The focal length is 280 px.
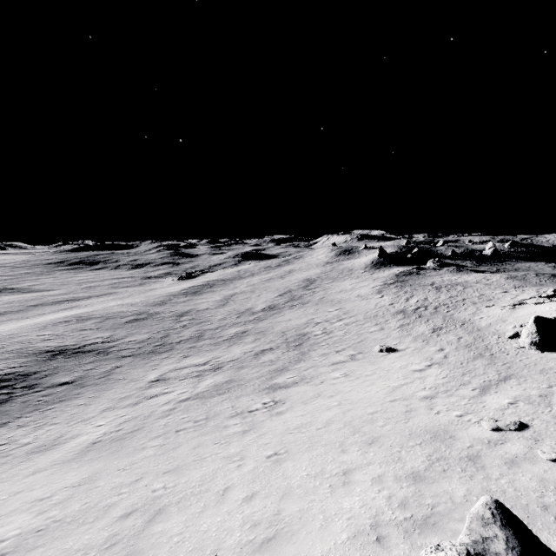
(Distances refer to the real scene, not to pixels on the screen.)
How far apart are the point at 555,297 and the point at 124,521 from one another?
36.0m

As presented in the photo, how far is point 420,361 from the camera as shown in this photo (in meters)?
20.6

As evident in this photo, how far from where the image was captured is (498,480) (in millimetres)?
8016

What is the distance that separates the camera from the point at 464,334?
24547 mm

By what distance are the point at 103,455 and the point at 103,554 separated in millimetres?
7393

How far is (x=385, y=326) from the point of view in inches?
1227

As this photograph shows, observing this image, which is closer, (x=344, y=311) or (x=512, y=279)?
(x=344, y=311)

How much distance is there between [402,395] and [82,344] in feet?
121

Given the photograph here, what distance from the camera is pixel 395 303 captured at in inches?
1544

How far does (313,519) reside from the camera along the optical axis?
7637mm

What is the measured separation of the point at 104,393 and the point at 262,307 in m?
29.5

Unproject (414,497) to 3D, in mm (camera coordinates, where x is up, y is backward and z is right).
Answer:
(-6202, -7859, 3868)

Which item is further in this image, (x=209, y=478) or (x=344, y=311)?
(x=344, y=311)

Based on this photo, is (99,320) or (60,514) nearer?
(60,514)

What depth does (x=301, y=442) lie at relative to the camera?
12.0 metres

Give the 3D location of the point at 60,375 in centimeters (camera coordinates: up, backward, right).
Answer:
(-924, -2630, -2059)

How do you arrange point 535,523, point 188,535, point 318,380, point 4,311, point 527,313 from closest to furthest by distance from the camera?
point 535,523 → point 188,535 → point 318,380 → point 527,313 → point 4,311

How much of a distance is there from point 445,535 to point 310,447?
565 cm

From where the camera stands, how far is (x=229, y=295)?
65500 millimetres

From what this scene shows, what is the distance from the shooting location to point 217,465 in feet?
37.2

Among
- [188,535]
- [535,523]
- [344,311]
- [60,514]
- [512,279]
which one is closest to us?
[535,523]

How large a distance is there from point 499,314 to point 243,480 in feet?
93.0

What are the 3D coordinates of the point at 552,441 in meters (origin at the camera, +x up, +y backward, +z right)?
(-5.56, -9.44, 9.30)
